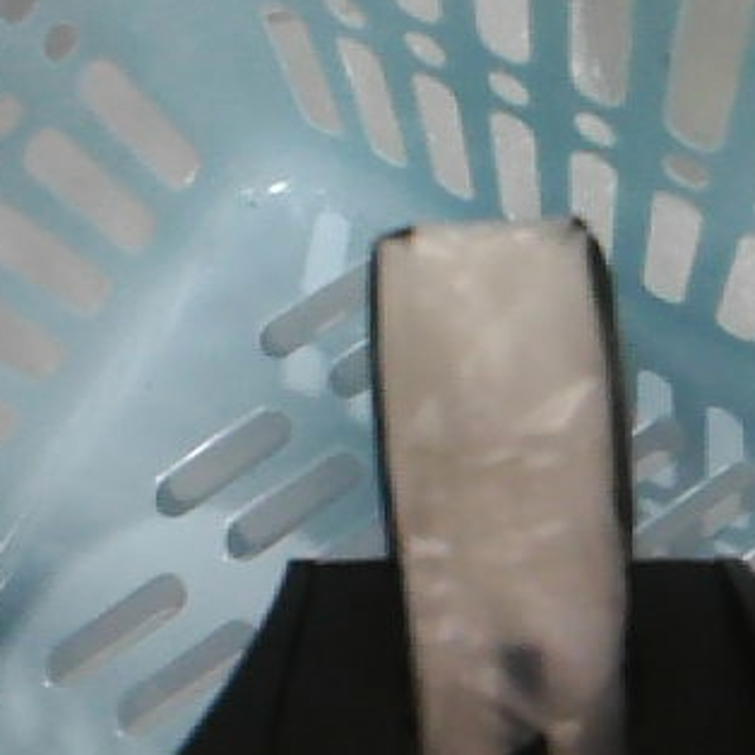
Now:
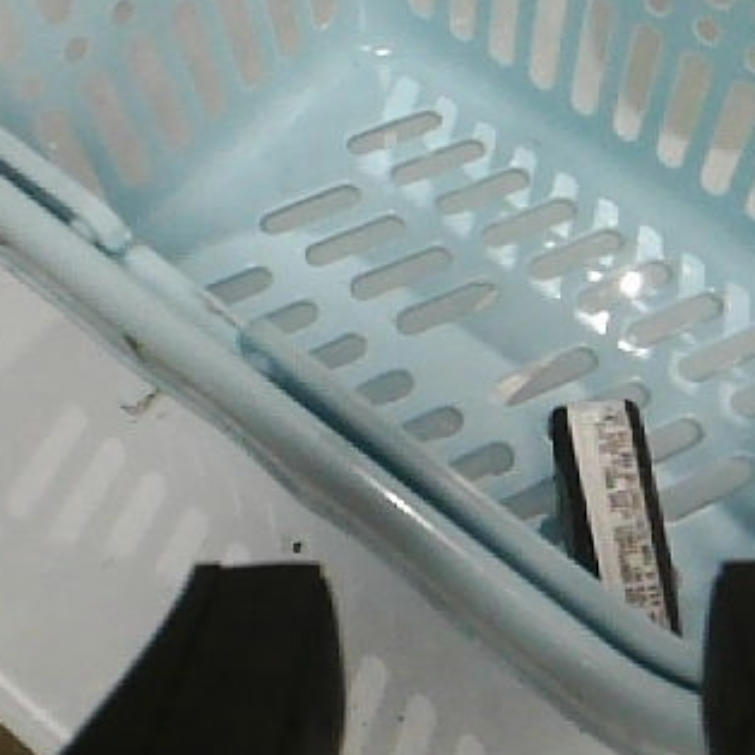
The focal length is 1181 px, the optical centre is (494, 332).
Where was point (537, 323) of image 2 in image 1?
hidden
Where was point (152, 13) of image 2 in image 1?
out of view
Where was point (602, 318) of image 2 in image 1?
hidden
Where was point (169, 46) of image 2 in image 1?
out of view
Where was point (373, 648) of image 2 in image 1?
out of view
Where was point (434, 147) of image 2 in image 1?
hidden
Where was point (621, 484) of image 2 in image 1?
out of view
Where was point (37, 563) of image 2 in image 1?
out of view
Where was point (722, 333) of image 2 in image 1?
out of view
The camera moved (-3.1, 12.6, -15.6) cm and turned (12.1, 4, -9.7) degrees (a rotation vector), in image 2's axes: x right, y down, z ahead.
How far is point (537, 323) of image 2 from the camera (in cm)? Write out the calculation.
Match in image 1: hidden, so can't triangulate
Depth by eye: about 41.8 cm
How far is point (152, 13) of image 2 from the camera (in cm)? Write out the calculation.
Match in image 1: out of view, so can't triangulate
Depth by eye: about 37.5 cm
